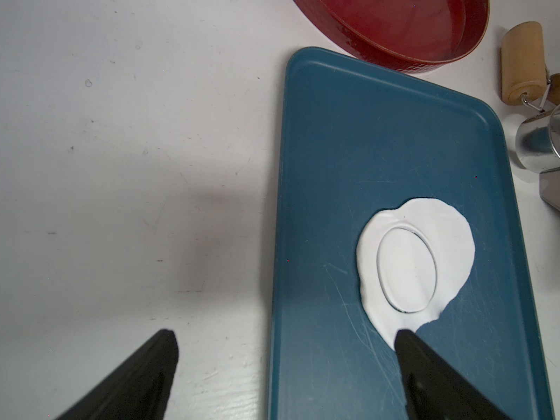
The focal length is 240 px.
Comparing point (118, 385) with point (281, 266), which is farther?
point (281, 266)

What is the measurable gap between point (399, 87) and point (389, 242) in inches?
6.21

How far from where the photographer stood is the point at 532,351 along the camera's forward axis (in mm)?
222

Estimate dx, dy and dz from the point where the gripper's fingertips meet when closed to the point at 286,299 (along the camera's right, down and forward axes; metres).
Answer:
(0.002, 0.012, 0.076)

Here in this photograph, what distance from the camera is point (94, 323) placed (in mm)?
146

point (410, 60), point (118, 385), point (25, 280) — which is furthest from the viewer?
point (410, 60)

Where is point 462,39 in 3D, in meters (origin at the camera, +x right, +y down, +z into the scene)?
(0.227, -0.198, 0.281)

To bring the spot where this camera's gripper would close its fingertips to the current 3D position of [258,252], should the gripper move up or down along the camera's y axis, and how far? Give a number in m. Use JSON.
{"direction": "up", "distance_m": 0.019}

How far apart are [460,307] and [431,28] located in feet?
0.990

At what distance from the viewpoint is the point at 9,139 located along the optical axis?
0.151 metres

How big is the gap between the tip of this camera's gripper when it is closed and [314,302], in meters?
0.085

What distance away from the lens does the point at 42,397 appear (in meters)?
0.135

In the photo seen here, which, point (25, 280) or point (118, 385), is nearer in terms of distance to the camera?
point (118, 385)

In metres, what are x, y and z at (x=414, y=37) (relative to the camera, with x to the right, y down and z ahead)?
(0.159, -0.189, 0.269)

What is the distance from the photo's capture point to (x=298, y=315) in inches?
6.78

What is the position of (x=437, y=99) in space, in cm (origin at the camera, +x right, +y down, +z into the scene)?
(17.7, -11.6, 25.7)

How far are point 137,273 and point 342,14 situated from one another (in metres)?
0.295

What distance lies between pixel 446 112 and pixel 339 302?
0.234 meters

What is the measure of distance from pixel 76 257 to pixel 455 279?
29.5cm

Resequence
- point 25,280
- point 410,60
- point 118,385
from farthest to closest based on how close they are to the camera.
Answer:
point 410,60 → point 25,280 → point 118,385

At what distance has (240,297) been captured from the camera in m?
0.170

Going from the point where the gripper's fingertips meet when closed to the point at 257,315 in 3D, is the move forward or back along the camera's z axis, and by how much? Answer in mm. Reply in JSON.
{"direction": "forward", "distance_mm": 74}

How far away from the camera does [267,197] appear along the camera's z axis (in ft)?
0.618

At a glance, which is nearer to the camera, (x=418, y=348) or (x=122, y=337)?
(x=418, y=348)

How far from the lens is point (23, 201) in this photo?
14.8 cm

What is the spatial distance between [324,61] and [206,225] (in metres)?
0.178

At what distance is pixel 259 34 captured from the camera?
0.215 metres
